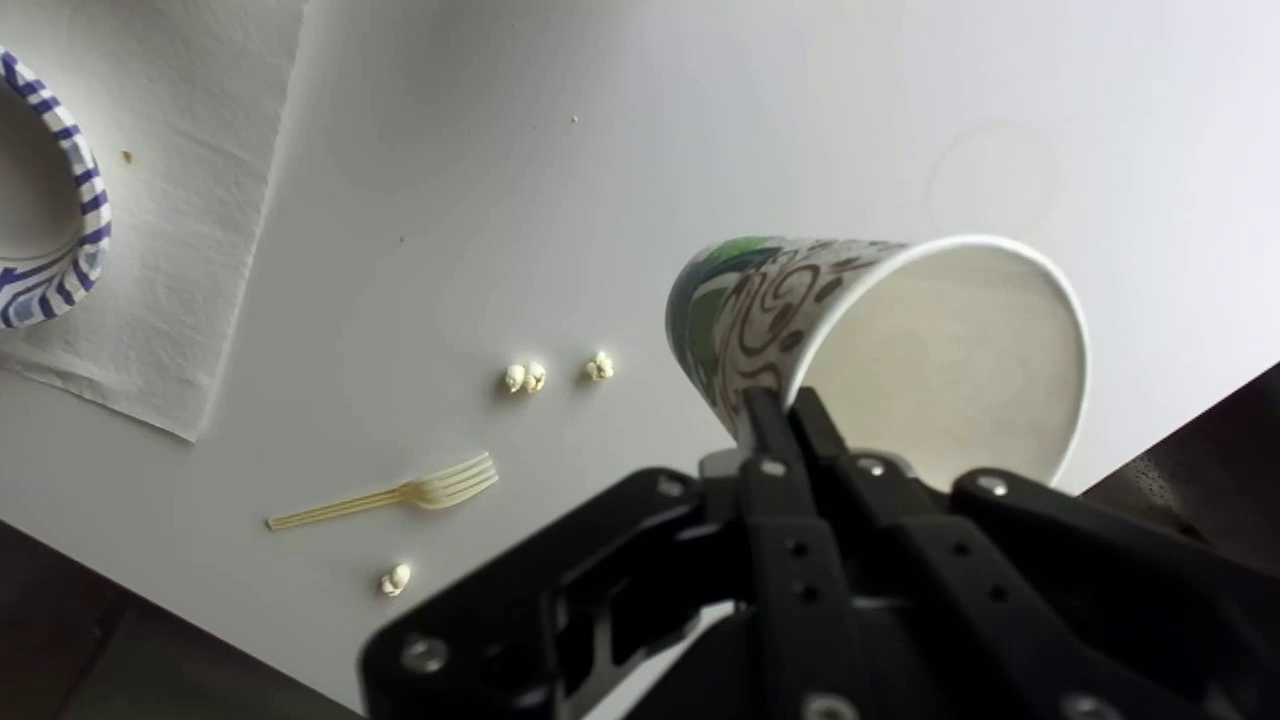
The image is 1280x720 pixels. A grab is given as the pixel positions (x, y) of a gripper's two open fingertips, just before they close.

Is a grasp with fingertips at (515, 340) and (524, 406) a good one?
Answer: Yes

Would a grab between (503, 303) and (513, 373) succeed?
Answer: No

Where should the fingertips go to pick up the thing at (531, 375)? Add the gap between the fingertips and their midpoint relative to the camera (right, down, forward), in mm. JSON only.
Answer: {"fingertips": [[526, 400], [527, 347]], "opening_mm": 35, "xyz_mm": [-69, 6, 427]}

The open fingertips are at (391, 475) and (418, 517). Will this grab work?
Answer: No

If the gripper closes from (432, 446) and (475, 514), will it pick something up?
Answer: Yes

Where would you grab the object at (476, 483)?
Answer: [[429, 460], [455, 508]]

